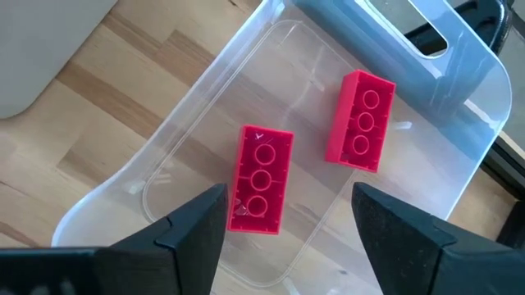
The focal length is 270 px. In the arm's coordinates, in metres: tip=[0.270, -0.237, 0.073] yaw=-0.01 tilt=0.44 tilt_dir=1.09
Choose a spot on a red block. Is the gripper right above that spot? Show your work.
Red block: at (358, 132)
Spot straight below the gripper: (266, 180)
Gap right in the picture ≈ 0.067 m
Gap up in the picture ≈ 0.032 m
Picture right, in the arm's axes = (cos(yaw), sin(yaw)) = (cos(-0.01), sin(-0.01)) = (1.000, -0.010)
Picture up, in the arm's axes = (-sin(yaw), cos(yaw)) = (0.010, 1.000)
Move = gap right · picture right + gap up · picture up = 0.067 · (1.000, -0.010) + 0.032 · (0.010, 1.000) = (0.067, 0.031) m
Goal = tip + move = (0.270, -0.237) + (0.067, 0.031) = (0.337, -0.206) m
Distance to move = √(0.067² + 0.031²) = 0.074 m
Lined up (within 0.02 m)? 0.074 ≥ 0.02, so no
